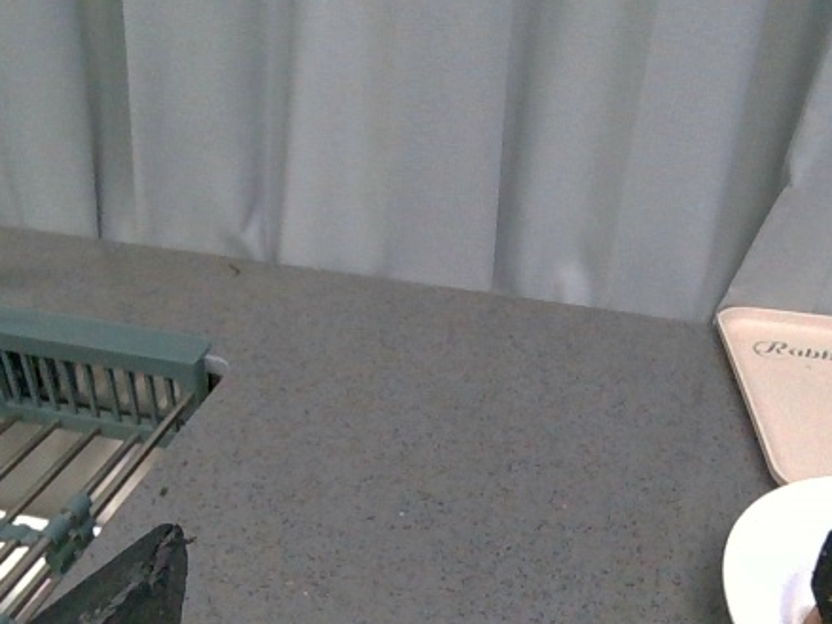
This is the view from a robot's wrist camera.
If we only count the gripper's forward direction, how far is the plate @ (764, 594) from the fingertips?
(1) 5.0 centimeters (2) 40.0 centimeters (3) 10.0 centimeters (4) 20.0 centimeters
4
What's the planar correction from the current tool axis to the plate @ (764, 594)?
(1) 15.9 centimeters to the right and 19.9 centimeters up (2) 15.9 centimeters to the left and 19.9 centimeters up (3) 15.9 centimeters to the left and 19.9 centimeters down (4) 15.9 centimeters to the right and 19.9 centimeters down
4
